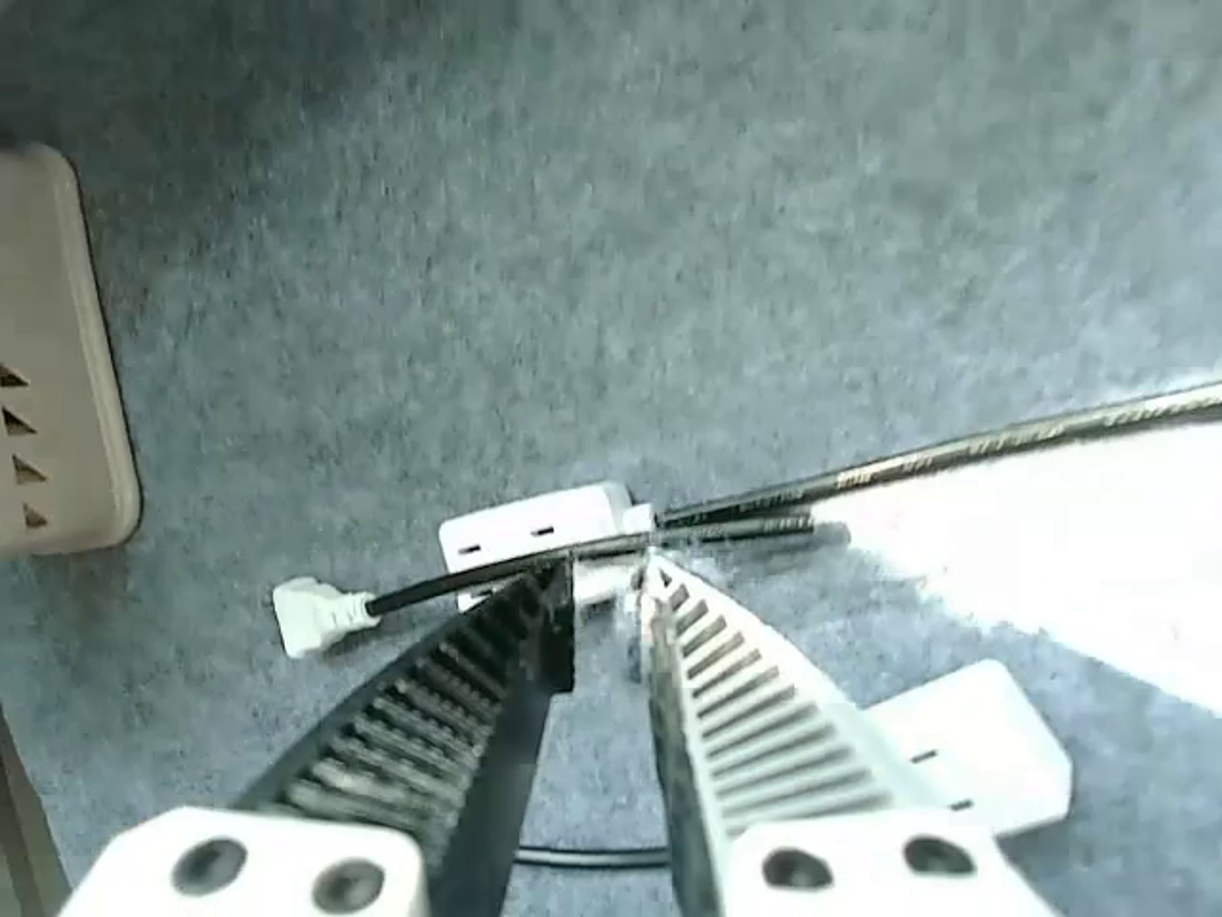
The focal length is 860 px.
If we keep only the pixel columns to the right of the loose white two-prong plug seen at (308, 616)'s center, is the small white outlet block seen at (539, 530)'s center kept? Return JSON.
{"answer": "yes"}
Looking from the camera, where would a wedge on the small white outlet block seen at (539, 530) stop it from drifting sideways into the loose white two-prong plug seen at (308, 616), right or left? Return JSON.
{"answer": "left"}
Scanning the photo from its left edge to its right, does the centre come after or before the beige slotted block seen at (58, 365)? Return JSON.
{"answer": "after"}
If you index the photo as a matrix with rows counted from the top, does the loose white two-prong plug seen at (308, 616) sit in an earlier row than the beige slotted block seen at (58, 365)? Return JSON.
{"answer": "no"}
